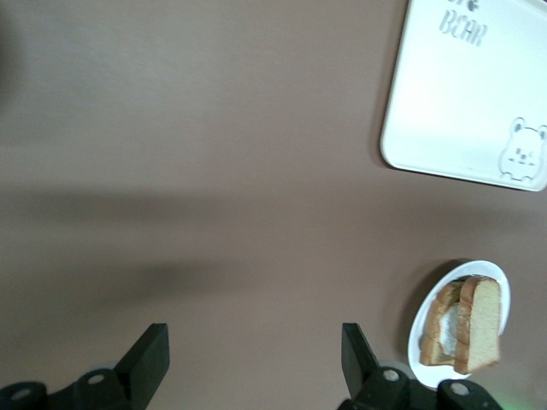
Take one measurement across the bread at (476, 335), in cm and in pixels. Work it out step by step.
Physical size ≈ 13.9 cm
Opposite edges: (476, 370), (478, 276)
Size in the image = √((478 − 476)² + (370 − 276)²) = 94 px
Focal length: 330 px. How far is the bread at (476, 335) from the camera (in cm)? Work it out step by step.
Depth = focal length × physical size / size in the image = 330 × 13.9 / 94 = 48.8 cm
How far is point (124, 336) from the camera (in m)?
0.342
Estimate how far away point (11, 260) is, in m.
0.288
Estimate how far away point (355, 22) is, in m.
0.370
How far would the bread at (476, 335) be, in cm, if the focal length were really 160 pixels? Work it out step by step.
Depth = focal length × physical size / size in the image = 160 × 13.9 / 94 = 23.7 cm
